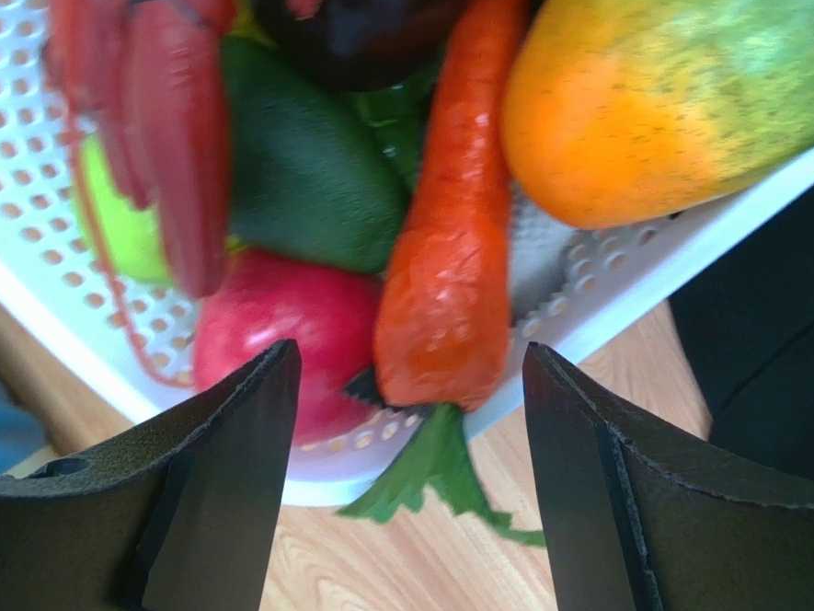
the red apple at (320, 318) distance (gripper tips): 5.5 cm
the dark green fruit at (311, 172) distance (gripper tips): 6.4 cm
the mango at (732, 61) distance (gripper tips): 9.4 cm
